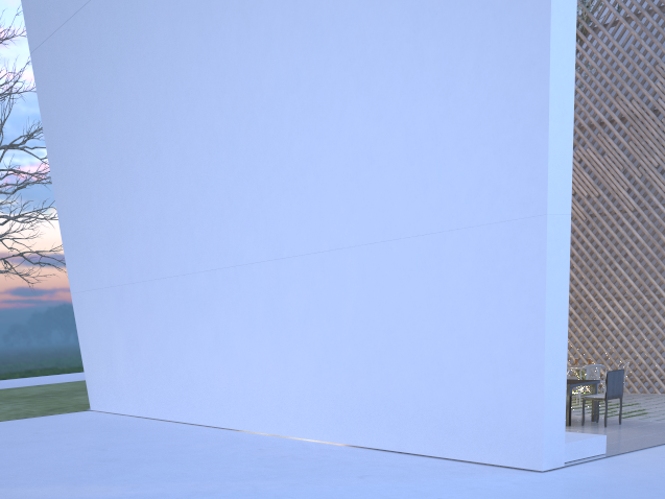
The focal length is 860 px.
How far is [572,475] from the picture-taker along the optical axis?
4.95 m

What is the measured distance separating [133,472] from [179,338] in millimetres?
2928

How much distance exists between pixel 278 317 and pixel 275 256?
0.45 metres

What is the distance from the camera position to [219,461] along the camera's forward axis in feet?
20.9

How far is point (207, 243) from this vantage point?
840 cm

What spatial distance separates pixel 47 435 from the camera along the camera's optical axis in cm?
884

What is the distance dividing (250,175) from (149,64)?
6.18 feet

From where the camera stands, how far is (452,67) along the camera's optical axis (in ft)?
19.1

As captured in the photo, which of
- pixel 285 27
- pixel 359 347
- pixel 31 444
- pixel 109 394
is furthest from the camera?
pixel 109 394

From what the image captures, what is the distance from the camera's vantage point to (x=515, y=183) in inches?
212

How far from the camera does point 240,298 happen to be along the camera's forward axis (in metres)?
7.96

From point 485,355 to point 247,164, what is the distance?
2.99 m

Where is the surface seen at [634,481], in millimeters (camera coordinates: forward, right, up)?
(4659, 1658, -1155)

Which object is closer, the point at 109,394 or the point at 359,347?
the point at 359,347

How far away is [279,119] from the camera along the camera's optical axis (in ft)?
24.1

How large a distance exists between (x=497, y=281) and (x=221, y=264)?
3351mm

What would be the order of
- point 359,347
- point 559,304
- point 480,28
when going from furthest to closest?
point 359,347, point 480,28, point 559,304

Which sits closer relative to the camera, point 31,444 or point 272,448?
point 272,448

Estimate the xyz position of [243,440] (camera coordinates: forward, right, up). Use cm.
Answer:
(749, -77, -149)

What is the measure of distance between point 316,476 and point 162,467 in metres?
1.42

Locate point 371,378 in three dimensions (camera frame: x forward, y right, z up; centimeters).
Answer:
(647, 28, -85)

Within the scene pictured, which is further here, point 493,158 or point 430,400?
point 430,400

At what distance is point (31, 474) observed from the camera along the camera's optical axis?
6391mm
